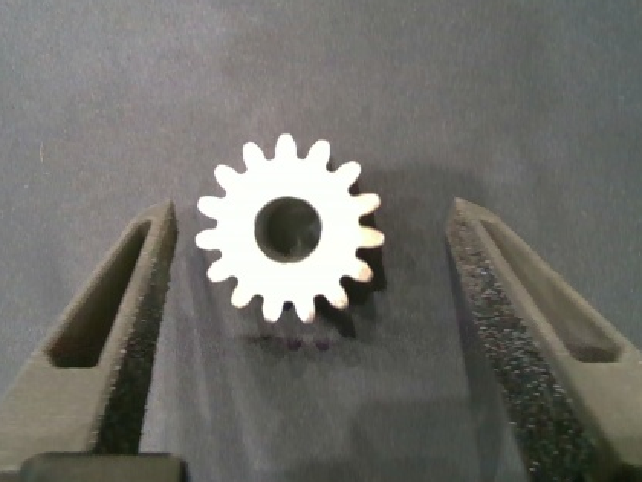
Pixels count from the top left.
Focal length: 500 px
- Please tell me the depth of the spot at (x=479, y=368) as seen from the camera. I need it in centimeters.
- 13.6 centimeters
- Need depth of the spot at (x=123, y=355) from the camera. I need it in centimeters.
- 7.5 centimeters
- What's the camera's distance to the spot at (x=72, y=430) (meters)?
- 0.063 meters
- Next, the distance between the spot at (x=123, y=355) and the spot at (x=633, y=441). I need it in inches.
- 2.8 inches
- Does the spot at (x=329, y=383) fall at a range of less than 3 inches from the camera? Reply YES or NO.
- NO
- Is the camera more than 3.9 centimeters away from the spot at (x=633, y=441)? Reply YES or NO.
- YES
